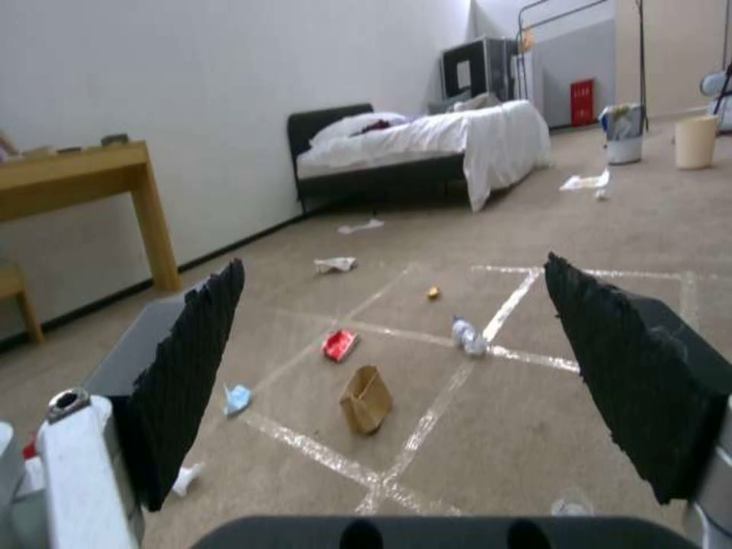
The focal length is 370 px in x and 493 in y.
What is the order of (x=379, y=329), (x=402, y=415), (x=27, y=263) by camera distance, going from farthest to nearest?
(x=27, y=263) → (x=379, y=329) → (x=402, y=415)

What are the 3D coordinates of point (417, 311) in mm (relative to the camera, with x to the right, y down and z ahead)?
(202, 115, 1501)

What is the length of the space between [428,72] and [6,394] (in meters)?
5.57

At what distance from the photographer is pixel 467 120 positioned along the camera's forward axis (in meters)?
2.58

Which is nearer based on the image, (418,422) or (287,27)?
(418,422)

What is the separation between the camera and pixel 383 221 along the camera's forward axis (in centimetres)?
302.9

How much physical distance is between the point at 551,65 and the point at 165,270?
6167mm

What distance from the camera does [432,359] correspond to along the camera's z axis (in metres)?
1.18

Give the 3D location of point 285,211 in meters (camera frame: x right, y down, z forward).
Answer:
(-0.820, -0.465, 3.740)

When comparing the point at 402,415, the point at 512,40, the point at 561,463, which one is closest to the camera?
the point at 561,463

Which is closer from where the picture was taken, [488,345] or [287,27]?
[488,345]

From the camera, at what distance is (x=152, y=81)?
2773 millimetres

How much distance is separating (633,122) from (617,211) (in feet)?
4.73

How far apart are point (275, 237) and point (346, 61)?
1983 mm

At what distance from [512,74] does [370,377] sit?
615.4 cm

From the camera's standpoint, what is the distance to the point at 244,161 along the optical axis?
3.39 meters

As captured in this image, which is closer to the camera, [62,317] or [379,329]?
[379,329]

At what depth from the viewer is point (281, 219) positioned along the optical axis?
12.144 feet

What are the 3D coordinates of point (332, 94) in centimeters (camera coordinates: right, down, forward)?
(-39.9, -152.0, 422.2)

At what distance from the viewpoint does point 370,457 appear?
2.890 ft

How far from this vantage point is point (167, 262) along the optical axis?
8.284 feet

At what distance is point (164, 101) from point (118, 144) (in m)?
0.56

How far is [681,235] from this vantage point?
1587 mm
